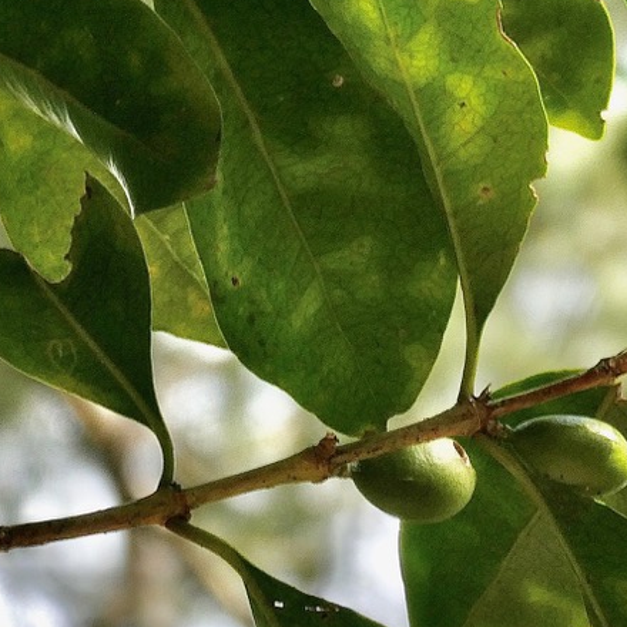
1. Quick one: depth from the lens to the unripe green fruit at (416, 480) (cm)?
Approximately 29.2 centimeters.
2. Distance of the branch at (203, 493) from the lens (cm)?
Approximately 30.3 centimeters.
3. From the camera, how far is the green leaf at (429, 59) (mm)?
Approximately 308 millimeters.
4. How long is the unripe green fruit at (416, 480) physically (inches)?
Approximately 0.6 inches.
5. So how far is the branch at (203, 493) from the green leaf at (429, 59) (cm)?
Approximately 6.4 centimeters.
